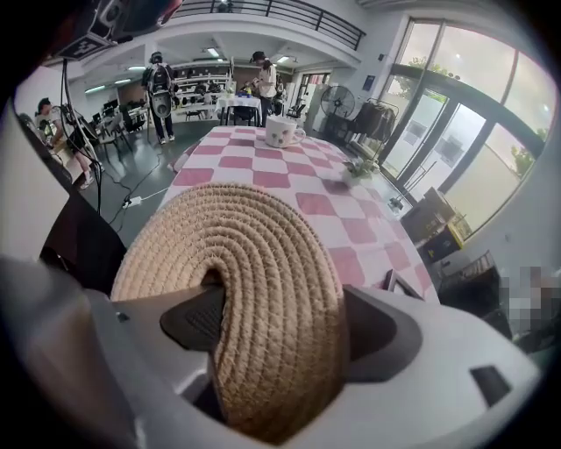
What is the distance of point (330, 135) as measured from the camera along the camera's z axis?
3657 mm

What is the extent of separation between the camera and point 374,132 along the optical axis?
2.229m

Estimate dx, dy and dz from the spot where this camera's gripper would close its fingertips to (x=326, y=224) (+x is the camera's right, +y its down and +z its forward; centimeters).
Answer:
(8.5, -4.6, 13.2)

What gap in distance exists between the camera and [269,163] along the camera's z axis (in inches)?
12.78

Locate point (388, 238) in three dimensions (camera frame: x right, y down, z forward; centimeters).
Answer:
(24.5, 4.0, 26.1)

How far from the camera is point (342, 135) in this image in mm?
3343

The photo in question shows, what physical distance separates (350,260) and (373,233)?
10.9cm

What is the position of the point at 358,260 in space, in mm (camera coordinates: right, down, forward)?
(127, 68, 206)

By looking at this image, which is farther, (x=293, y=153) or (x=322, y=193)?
(x=293, y=153)

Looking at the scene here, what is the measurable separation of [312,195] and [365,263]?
17.1 centimetres

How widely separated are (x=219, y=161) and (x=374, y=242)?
1.309 feet

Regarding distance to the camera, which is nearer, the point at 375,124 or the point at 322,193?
the point at 322,193

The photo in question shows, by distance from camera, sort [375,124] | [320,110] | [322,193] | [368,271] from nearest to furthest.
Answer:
[368,271], [322,193], [375,124], [320,110]

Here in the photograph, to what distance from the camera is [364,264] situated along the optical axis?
203 millimetres

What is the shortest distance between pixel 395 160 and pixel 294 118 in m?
4.379

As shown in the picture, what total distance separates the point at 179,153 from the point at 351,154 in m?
3.843

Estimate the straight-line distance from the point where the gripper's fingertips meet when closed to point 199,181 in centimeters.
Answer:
25.1

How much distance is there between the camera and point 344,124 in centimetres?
308.5

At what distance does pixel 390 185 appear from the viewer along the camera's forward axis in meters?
2.475

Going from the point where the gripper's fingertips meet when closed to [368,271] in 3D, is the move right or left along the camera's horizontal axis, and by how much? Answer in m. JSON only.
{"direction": "right", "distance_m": 0.151}

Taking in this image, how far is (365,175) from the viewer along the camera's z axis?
0.983 ft

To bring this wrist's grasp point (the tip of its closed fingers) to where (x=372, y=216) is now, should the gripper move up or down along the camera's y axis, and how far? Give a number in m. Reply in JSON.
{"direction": "up", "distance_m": 0.065}

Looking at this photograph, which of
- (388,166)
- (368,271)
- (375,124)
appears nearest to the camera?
(368,271)

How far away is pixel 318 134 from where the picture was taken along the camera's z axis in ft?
11.943

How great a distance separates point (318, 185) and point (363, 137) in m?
4.261

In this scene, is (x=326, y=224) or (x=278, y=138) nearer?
(x=326, y=224)

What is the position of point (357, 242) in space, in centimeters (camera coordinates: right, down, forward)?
(13.8, 4.1, 23.0)
